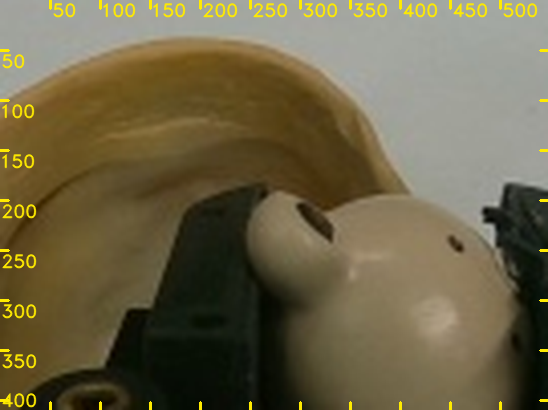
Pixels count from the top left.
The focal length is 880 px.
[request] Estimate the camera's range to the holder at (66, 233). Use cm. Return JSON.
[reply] {"answer_cm": 13.9}
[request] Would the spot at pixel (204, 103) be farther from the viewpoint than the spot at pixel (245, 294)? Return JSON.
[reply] {"answer": true}
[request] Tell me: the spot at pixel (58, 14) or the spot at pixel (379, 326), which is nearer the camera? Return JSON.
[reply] {"answer": "spot at pixel (379, 326)"}
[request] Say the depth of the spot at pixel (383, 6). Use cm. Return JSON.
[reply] {"answer_cm": 25.1}
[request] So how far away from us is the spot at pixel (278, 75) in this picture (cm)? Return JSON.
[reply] {"answer_cm": 11.6}
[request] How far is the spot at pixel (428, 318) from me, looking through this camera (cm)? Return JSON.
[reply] {"answer_cm": 7.2}
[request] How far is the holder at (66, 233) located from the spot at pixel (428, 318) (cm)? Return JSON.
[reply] {"answer_cm": 8.0}
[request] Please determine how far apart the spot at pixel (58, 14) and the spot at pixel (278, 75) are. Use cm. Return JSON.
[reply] {"answer_cm": 15.9}
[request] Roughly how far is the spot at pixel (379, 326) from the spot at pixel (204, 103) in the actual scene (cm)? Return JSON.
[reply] {"answer_cm": 6.3}
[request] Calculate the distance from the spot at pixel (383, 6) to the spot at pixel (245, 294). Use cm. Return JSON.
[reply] {"answer_cm": 18.7}
